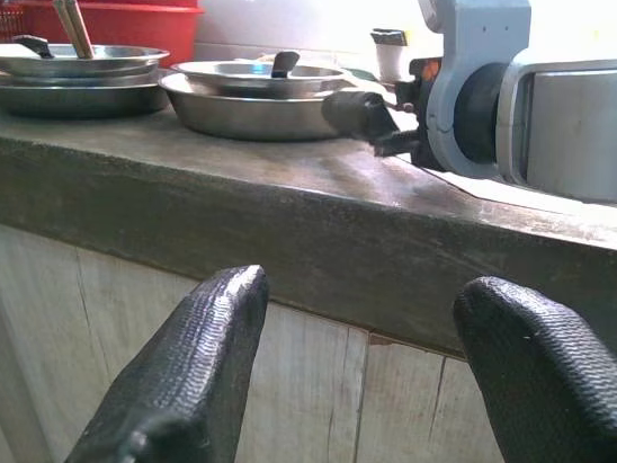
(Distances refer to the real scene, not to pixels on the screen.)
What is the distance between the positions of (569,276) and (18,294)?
48.8cm

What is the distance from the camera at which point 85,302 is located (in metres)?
0.424

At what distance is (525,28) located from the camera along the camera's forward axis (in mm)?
207

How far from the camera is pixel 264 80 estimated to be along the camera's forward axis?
12.77 inches

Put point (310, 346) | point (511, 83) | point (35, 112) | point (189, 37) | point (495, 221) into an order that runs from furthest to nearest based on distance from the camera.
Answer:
point (189, 37), point (35, 112), point (310, 346), point (495, 221), point (511, 83)

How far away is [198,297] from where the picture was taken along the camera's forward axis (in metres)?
0.080

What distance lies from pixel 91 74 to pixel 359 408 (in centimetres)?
32.9

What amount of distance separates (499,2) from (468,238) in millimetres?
107

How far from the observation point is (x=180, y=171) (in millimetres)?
286

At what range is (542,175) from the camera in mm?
184

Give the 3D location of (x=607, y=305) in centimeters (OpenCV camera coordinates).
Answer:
(13.9, 3.5, 20.5)

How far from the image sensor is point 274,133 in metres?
0.344

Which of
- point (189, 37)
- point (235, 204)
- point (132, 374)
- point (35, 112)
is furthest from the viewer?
point (189, 37)

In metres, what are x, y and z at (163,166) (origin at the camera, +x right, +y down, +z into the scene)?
(-0.089, -0.041, 0.291)

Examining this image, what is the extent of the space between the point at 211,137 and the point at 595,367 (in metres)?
0.328

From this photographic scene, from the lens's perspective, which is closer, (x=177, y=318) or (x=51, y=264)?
(x=177, y=318)

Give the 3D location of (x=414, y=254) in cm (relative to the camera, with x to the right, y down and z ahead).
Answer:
(5.6, 1.2, 23.9)

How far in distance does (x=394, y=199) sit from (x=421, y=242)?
1.11 inches

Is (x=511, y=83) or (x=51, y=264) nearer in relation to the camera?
(x=511, y=83)

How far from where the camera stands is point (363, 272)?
0.846 feet

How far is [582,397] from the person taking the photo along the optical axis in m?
0.058

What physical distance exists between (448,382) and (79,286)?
1.063 feet
